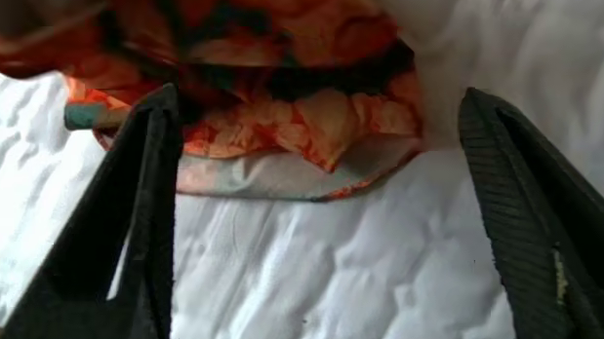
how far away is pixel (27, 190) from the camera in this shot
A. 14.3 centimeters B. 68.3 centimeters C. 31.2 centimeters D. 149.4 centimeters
B
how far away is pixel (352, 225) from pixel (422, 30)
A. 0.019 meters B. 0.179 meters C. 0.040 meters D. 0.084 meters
B
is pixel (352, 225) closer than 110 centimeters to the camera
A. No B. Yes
B
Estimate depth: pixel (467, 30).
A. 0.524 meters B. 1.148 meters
A
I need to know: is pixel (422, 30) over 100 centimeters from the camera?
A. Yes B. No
B
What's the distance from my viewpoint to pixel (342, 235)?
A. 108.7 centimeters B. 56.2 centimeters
B
